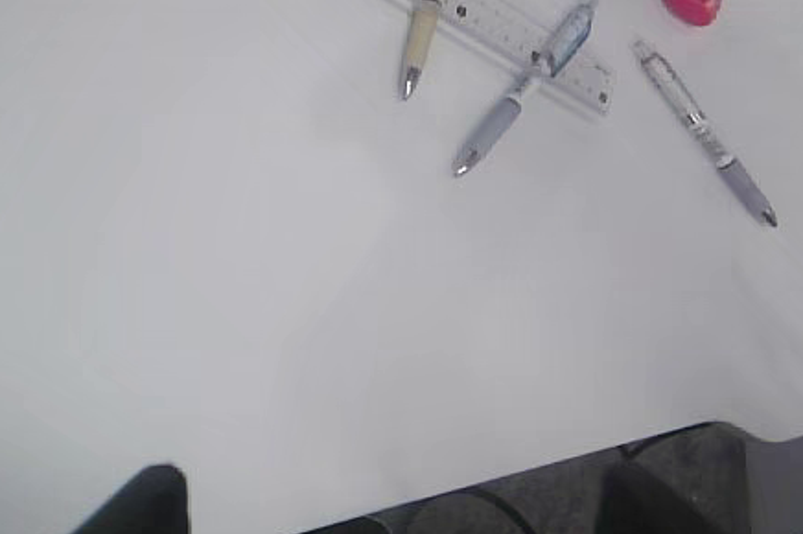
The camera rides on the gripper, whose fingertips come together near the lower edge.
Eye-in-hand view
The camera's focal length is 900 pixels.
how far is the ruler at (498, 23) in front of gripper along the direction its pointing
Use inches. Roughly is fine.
Roughly 17 in.
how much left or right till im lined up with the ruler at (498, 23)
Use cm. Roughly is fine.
It comes to 6 cm right.
